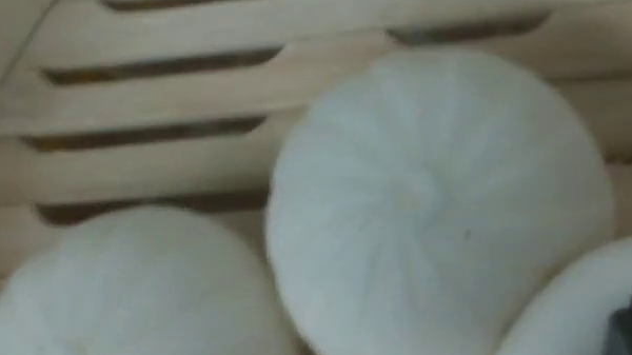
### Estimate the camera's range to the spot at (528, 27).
17cm or so.

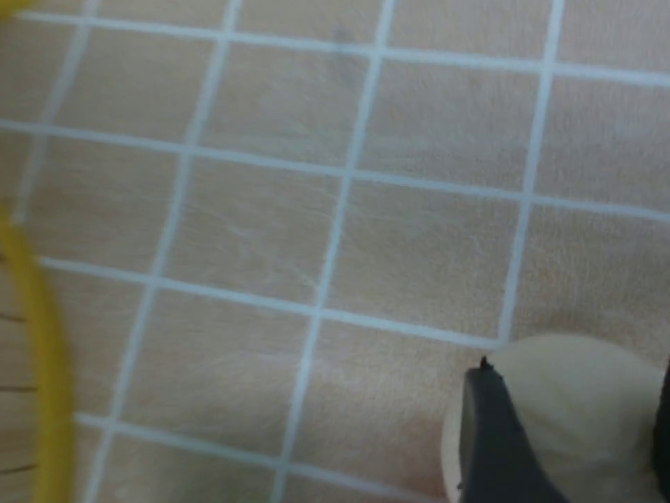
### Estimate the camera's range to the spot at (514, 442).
9cm or so.

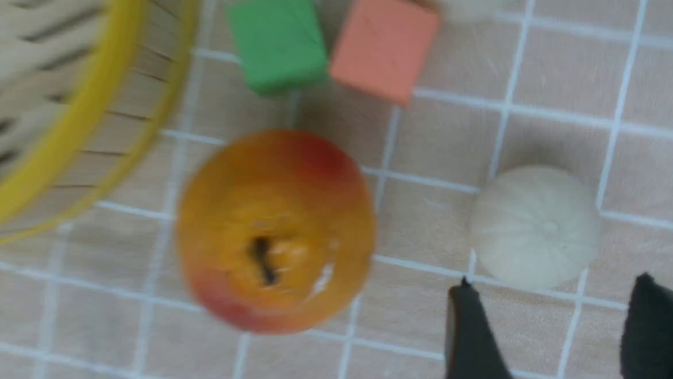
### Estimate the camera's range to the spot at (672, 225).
25cm or so.

